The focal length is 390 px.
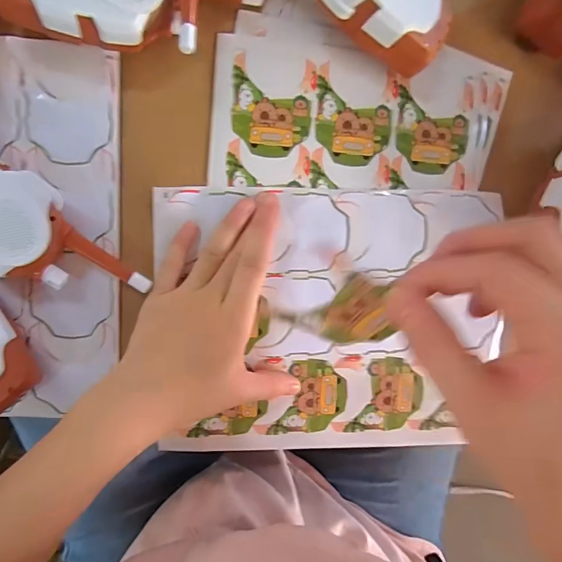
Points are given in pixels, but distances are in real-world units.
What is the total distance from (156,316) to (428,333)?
0.521ft

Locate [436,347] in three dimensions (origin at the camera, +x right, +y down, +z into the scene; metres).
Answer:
(0.065, 0.030, 0.183)

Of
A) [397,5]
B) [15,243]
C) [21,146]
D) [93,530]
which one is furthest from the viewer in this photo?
[93,530]

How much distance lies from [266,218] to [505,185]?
20.5 centimetres

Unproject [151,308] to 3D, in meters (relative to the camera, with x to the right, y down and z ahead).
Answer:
(-0.089, 0.019, 0.254)

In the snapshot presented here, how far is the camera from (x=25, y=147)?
248 mm

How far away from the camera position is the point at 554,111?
1.173ft

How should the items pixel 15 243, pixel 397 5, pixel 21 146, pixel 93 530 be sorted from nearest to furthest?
pixel 15 243, pixel 21 146, pixel 397 5, pixel 93 530

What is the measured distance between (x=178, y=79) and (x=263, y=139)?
0.237 ft

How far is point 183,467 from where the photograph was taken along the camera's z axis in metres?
0.335

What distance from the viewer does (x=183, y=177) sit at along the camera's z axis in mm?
278

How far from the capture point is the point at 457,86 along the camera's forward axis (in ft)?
1.081

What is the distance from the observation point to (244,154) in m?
0.287

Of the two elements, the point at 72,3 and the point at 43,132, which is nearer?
the point at 72,3

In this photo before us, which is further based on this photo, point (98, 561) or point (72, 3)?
point (98, 561)

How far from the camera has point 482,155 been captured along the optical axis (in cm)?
33.9

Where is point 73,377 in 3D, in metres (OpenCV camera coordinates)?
(-0.148, 0.068, 0.255)

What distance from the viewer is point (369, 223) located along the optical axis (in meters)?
0.310

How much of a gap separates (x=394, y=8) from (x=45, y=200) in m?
0.252

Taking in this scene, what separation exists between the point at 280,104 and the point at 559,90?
226 millimetres

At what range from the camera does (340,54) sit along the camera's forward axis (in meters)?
0.306

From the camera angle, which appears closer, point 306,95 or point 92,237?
point 92,237

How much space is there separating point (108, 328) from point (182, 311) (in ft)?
0.216
